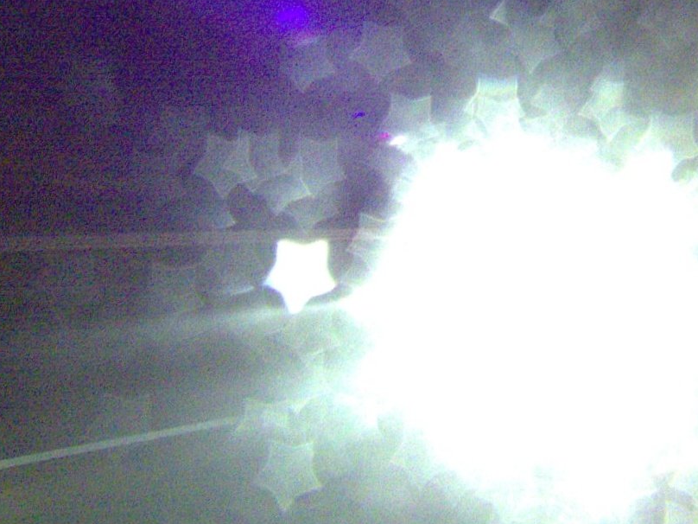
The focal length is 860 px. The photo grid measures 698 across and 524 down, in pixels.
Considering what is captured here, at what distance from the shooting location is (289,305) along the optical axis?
36.9 ft

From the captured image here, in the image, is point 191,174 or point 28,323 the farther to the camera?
point 191,174

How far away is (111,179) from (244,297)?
1889 centimetres

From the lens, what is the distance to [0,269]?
720 inches

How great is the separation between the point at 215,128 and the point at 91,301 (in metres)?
20.9

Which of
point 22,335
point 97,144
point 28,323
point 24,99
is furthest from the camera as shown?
point 24,99

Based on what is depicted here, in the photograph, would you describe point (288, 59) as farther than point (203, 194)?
No

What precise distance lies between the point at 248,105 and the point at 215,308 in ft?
58.4

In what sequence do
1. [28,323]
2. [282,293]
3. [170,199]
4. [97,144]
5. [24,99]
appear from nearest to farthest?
[28,323] → [282,293] → [170,199] → [97,144] → [24,99]

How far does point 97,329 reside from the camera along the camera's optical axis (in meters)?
9.25

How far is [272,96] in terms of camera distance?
29681 mm

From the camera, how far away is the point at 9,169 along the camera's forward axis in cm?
2776

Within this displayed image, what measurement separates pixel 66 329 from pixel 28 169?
2018 cm

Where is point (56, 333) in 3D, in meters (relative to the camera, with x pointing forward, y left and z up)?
(9.17, 2.97, -0.68)

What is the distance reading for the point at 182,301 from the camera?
39.8 ft

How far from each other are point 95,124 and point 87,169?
1.77m

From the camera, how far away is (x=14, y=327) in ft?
31.8

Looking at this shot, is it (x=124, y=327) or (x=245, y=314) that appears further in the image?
(x=245, y=314)

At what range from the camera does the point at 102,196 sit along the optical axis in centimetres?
3164

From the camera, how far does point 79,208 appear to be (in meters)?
31.6

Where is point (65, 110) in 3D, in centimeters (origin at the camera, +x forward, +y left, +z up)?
(7902, 2549, 1329)

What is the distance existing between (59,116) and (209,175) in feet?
169

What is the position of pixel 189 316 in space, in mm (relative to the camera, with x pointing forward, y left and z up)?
(10104, 1804, -586)
